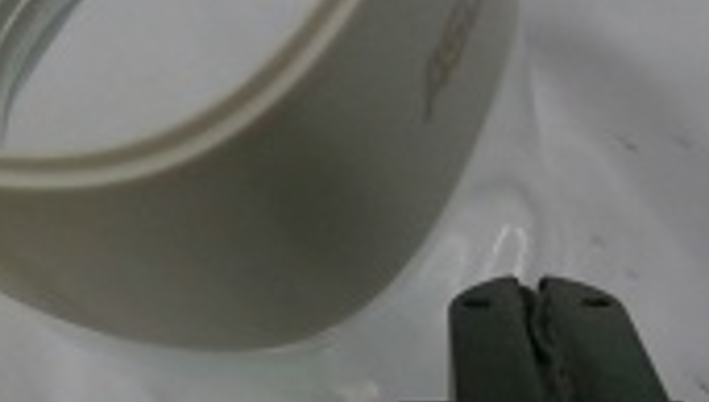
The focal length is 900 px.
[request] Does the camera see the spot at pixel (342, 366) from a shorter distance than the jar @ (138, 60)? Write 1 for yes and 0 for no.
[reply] 1
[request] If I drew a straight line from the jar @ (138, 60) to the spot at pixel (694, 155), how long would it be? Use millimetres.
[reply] 136 mm
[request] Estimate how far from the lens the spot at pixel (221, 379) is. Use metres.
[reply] 0.182 m
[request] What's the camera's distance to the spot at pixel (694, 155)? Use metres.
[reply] 0.180 m
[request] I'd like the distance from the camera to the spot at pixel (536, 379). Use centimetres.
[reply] 8.4 cm
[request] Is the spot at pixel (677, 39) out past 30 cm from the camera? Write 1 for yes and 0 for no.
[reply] 0
